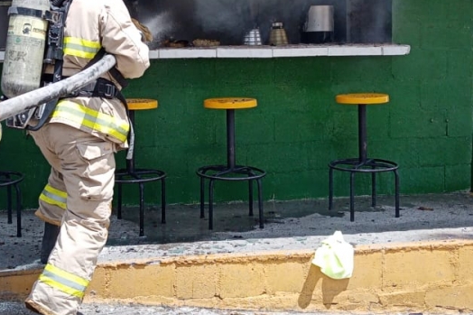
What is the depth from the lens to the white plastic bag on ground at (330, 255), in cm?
493.4
